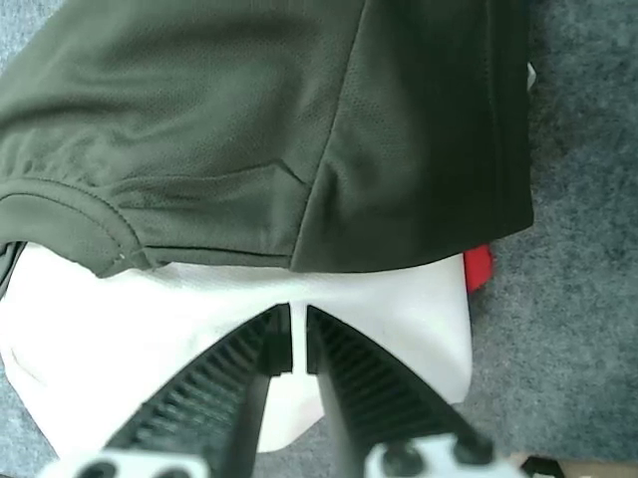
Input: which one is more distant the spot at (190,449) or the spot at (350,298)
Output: The spot at (350,298).
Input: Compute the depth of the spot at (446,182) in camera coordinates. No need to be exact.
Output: 158 mm.
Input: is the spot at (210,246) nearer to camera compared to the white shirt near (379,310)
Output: Yes.
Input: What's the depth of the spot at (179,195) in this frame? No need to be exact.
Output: 156 mm.
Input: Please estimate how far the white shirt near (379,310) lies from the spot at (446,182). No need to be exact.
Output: 53 mm.
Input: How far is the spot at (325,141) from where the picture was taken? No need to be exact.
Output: 155 mm.
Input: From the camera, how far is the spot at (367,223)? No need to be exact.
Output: 153 mm.
